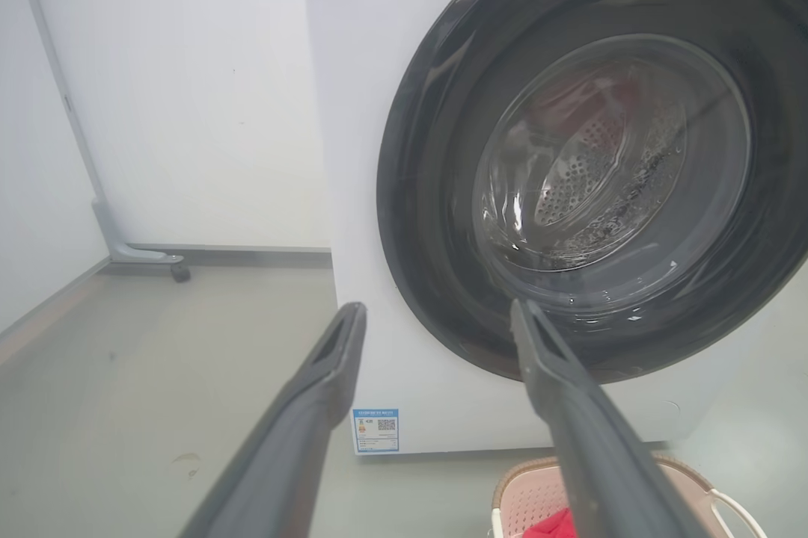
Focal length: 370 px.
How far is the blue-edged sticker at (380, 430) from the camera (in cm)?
57.7
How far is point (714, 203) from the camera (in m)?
0.40
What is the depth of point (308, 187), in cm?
103.1
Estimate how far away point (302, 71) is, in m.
0.86
